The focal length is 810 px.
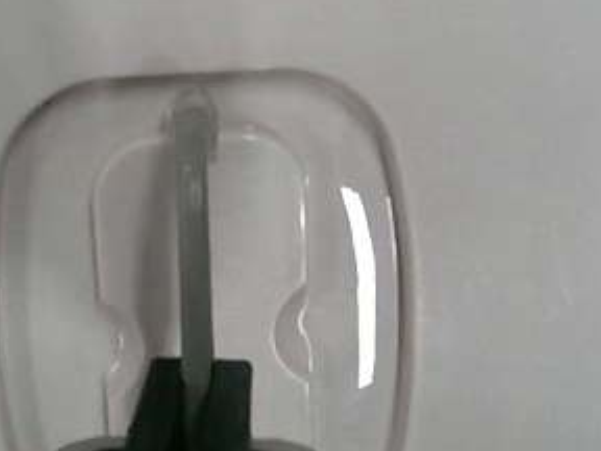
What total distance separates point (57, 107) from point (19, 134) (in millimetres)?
11

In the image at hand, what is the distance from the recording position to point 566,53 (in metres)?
0.210

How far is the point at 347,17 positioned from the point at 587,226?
86 mm

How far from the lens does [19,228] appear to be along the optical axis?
199mm

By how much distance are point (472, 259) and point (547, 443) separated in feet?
0.180

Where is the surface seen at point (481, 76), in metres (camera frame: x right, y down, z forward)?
(0.047, -0.039, 0.209)

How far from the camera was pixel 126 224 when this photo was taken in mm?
202

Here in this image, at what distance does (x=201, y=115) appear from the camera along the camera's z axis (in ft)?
0.651

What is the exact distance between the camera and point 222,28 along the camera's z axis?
195 millimetres

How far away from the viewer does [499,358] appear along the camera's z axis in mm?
226

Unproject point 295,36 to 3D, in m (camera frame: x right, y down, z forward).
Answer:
(-0.001, -0.047, 0.198)

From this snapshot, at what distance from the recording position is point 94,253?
203 millimetres

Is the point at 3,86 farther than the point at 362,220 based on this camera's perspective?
No

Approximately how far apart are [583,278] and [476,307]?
0.030 meters

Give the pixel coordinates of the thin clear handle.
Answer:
[195,228]

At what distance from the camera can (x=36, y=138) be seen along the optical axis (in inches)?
7.67
